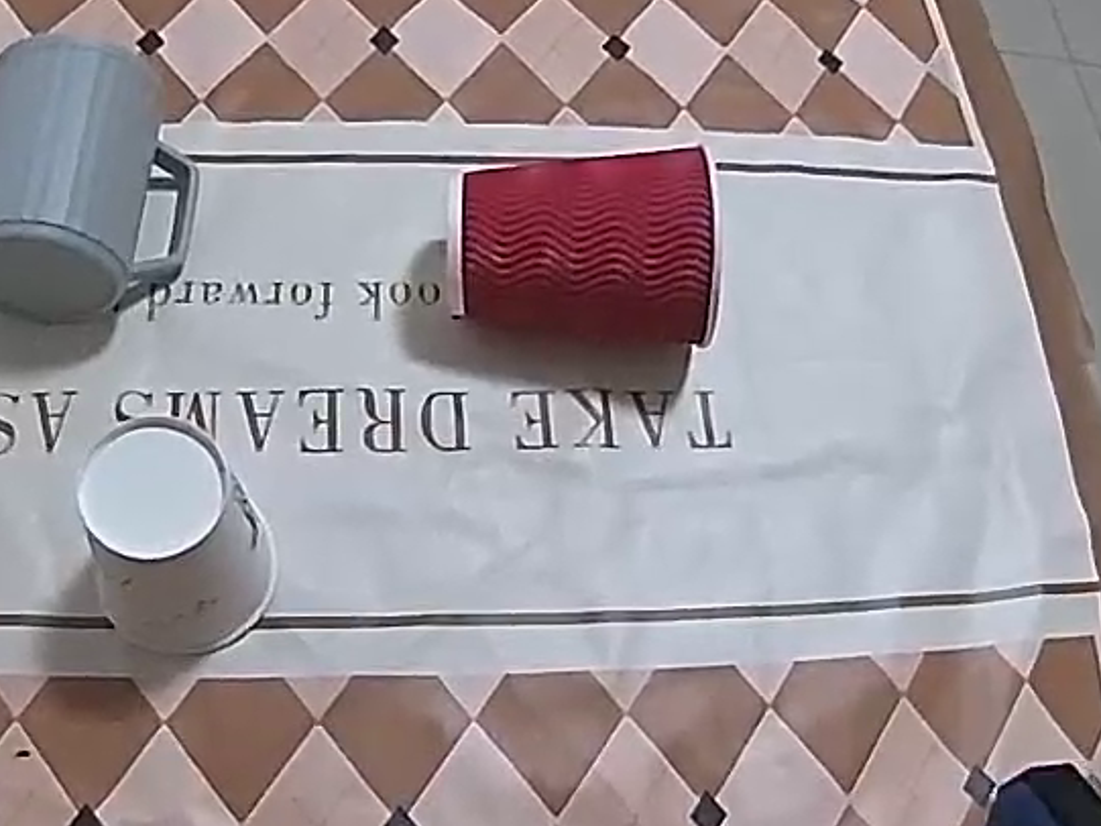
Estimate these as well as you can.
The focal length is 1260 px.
Operator: When the red ribbed paper cup at (560, 243) is moved to the white paper cup at (176, 538), does it go right or left in the photo?
Robot: left
Operator: In the image, should the grey mug at (64, 159) move up or down to reach the white paper cup at (176, 538)?
Robot: down
Operator: When the grey mug at (64, 159) is moved to the red ribbed paper cup at (560, 243), does it go right or left in the photo?
Robot: right
Operator: If you start at the white paper cup at (176, 538) and move toward the red ribbed paper cup at (560, 243) in the picture, do you go down or up?
Robot: up
Operator: Quick check: is the red ribbed paper cup at (560, 243) less than 200 mm wide? Reply YES or NO.
Robot: YES
